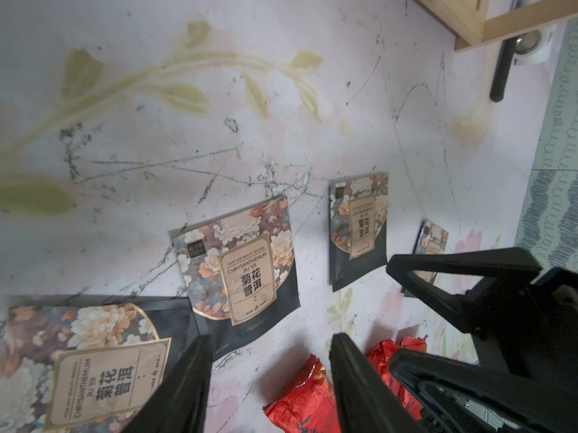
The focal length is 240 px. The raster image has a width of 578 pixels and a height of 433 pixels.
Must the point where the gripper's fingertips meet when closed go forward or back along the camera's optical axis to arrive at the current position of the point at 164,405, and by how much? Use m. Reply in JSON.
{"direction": "back", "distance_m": 0.034}

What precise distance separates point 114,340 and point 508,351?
23.1 centimetres

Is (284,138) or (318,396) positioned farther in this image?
(318,396)

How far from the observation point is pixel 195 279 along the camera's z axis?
0.143 meters

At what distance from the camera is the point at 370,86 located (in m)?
0.205

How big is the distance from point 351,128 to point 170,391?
194 millimetres

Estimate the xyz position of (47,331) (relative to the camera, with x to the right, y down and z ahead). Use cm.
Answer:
(-11.0, 4.9, 10.4)

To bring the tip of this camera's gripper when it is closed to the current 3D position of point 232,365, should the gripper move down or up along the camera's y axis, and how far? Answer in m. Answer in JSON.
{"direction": "down", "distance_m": 0.050}

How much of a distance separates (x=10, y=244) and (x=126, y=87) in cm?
8.0

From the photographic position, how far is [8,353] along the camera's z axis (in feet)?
0.319

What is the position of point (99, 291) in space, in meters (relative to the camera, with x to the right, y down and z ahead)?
(-0.094, 0.035, 0.114)

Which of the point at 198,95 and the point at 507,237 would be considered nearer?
the point at 198,95

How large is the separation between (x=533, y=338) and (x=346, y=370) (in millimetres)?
145

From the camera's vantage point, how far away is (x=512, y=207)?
19.85 inches

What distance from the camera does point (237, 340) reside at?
17.0 cm

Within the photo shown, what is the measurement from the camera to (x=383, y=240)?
9.95 inches

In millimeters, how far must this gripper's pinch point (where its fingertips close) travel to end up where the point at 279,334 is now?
105

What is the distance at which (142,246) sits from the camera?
0.402 ft

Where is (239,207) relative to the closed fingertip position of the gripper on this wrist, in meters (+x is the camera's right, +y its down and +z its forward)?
(-0.025, -0.054, 0.056)

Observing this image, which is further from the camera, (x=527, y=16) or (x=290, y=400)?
(x=527, y=16)

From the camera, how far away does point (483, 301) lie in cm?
17.1

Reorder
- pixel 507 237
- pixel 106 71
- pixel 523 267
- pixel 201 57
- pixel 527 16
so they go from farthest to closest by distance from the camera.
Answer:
pixel 507 237 → pixel 527 16 → pixel 523 267 → pixel 201 57 → pixel 106 71

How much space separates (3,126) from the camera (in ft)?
0.280

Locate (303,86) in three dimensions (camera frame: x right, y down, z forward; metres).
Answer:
(0.009, -0.083, 0.165)

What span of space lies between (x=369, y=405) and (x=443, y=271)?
5.02 inches

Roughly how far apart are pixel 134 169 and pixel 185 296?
0.074 metres

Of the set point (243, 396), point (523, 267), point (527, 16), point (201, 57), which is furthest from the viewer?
point (527, 16)
